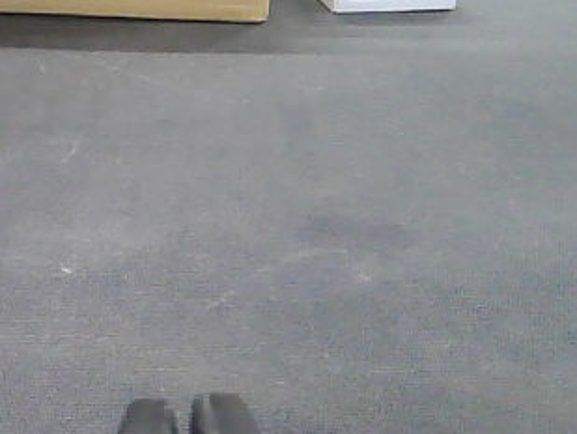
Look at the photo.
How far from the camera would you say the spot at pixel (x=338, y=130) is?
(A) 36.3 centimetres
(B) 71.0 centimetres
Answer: B
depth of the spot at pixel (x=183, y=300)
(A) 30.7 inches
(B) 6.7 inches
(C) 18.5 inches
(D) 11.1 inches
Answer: C
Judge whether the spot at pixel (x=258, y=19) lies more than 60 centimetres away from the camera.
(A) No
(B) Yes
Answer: B
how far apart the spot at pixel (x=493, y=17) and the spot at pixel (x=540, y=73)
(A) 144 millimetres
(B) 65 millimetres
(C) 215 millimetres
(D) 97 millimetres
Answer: C
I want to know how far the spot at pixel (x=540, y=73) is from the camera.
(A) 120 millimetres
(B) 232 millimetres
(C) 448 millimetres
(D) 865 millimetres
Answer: D
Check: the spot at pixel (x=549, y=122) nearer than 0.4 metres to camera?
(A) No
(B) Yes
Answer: A
